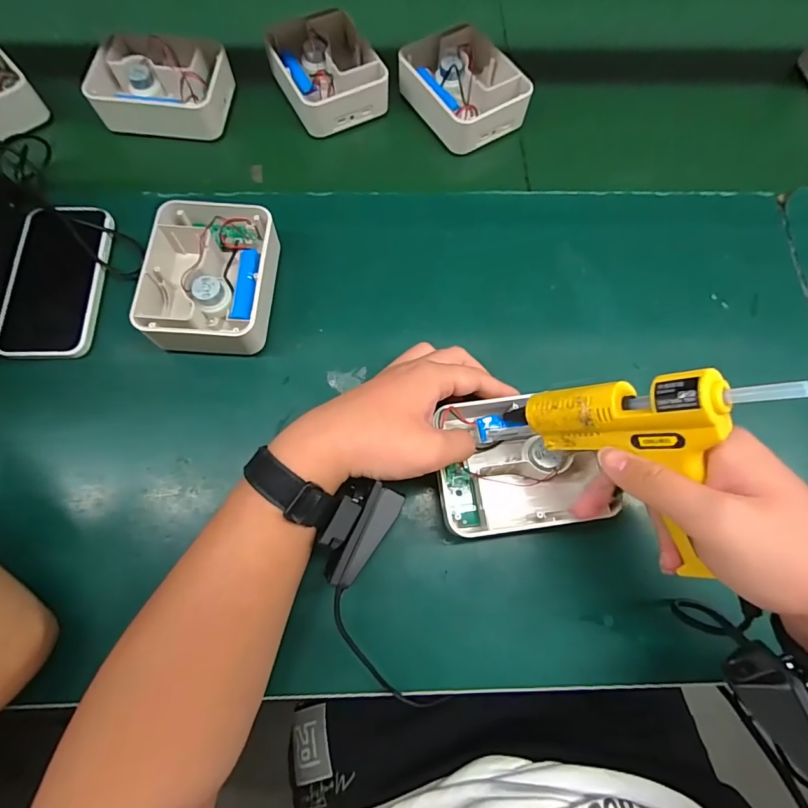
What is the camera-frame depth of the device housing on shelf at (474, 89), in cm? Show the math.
Edge pixels: (422, 38), (506, 135)
Real size across the view ~ 14.0 cm
Apparent size = sqrt((506 - 422)**2 + (135 - 38)**2) = 128 px
Focal length ~ 440 px
Distance from the camera = focal length * real size / apparent size = 440 * 14.0 / 128 = 48.1 cm
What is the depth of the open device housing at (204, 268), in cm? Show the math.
Edge pixels: (204, 201), (204, 353)
Real size across the view ~ 13.2 cm
Apparent size = 353 - 201 = 152 px
Distance from the camera = focal length * real size / apparent size = 440 * 13.2 / 152 = 38.2 cm
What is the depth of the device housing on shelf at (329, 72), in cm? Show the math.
Edge pixels: (309, 15), (351, 128)
Real size across the view ~ 13.1 cm
Apparent size = sqrt((351 - 309)**2 + (128 - 15)**2) = 121 px
Distance from the camera = focal length * real size / apparent size = 440 * 13.1 / 121 = 47.6 cm
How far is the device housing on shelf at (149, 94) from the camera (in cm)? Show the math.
Edge pixels: (82, 81), (234, 95)
Real size across the view ~ 16.2 cm
Apparent size = sqrt((234 - 82)**2 + (95 - 81)**2) = 153 px
Distance from the camera = focal length * real size / apparent size = 440 * 16.2 / 153 = 46.6 cm
